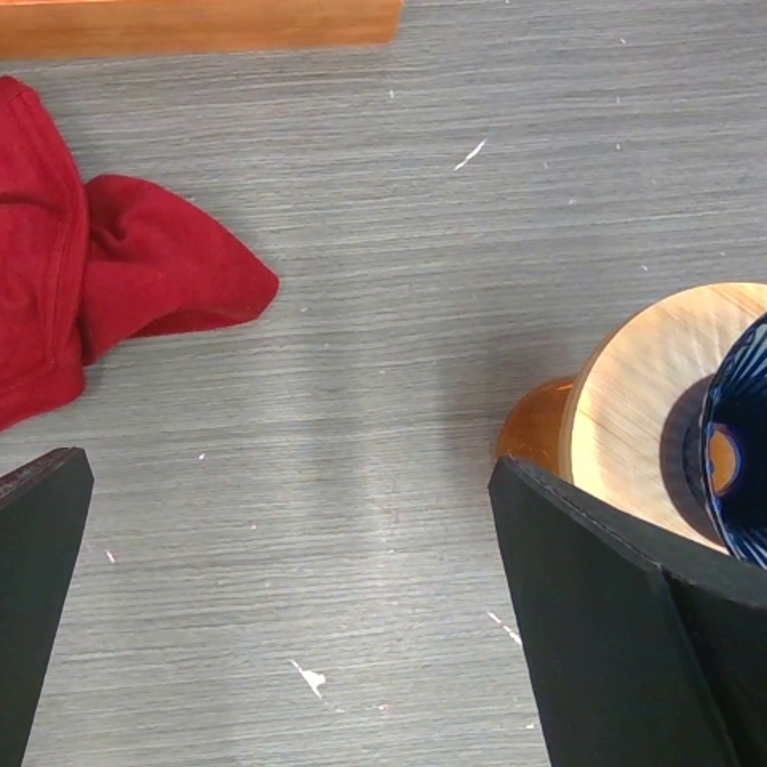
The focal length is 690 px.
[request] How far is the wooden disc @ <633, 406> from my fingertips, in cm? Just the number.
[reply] 13.7
